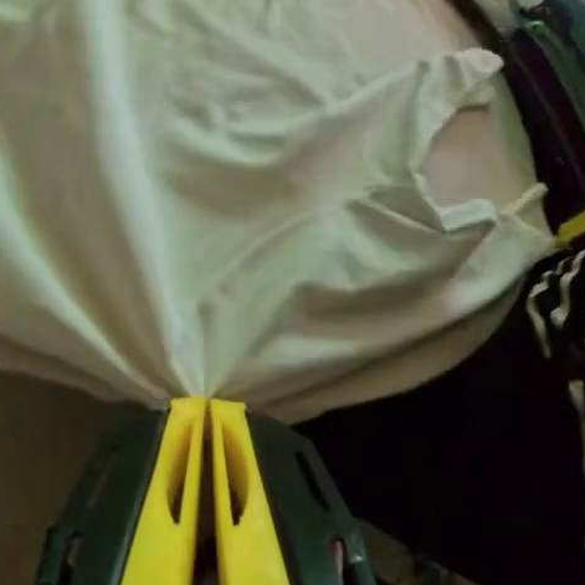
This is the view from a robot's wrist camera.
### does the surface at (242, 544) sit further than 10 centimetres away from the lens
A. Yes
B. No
B

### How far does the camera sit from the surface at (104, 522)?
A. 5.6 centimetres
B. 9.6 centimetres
A

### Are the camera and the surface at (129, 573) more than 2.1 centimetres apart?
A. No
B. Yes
B

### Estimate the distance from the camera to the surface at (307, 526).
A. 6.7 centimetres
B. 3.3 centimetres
A

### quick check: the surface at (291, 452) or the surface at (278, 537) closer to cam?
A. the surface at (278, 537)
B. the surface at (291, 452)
A

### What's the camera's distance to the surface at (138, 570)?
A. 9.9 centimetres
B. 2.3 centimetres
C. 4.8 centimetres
C

